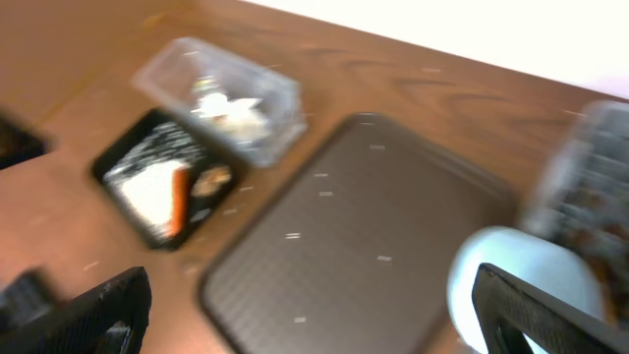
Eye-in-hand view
How should I move, left or right, to get my gripper in line with the white bowl near (536, 260)?
Right.
Going 0.27 m along the direction the fingers point: short of the white bowl near (536, 260) still? Write 1 for yes and 0 for no.
0
